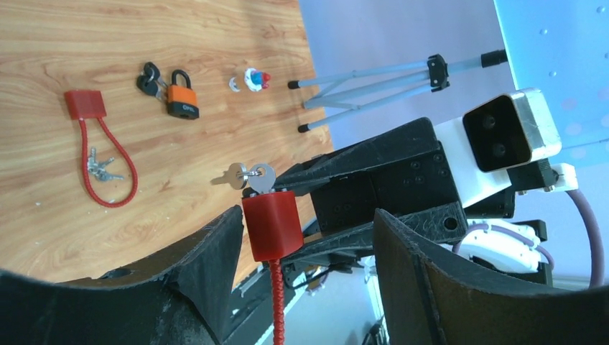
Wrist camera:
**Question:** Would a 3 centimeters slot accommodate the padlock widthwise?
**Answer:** no

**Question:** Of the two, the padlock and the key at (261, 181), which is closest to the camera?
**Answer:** the key

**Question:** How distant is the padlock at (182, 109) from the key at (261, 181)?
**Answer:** 34.3 centimeters

